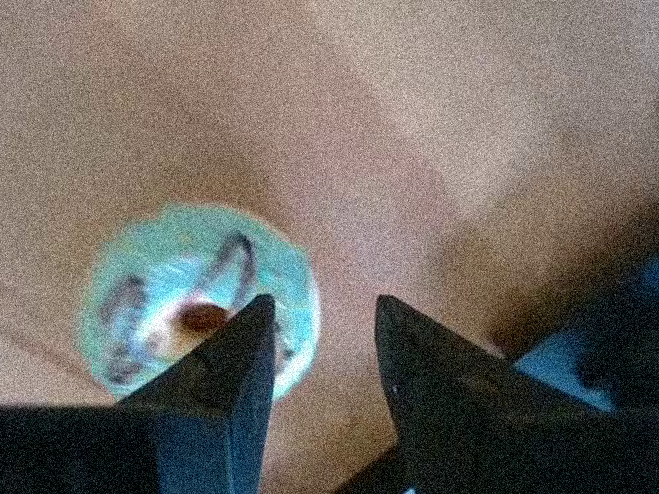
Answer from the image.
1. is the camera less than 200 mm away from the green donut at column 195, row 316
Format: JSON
{"result": true}
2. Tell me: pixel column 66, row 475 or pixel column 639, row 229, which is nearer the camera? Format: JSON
{"result": "pixel column 66, row 475"}
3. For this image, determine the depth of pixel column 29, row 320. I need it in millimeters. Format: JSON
{"result_mm": 169}
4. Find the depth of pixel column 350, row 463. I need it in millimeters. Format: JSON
{"result_mm": 240}
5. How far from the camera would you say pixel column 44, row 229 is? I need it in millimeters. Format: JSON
{"result_mm": 157}
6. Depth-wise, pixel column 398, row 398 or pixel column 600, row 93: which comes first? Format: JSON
{"result": "pixel column 398, row 398"}
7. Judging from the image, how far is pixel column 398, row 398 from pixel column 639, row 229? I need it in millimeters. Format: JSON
{"result_mm": 184}
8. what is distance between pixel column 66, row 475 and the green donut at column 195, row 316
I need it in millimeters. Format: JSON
{"result_mm": 121}
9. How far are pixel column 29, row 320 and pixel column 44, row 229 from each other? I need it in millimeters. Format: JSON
{"result_mm": 41}
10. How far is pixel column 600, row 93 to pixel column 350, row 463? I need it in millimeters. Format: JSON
{"result_mm": 209}
